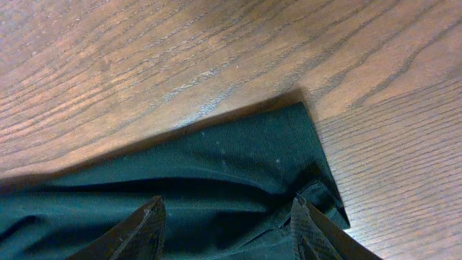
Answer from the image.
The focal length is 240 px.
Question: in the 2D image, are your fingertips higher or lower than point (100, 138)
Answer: Lower

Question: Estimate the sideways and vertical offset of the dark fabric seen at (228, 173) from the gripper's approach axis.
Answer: Left 0.1 cm; down 4.3 cm

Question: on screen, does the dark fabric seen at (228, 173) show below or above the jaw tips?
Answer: Above

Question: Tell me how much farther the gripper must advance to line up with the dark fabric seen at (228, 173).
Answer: Approximately 9.0 cm

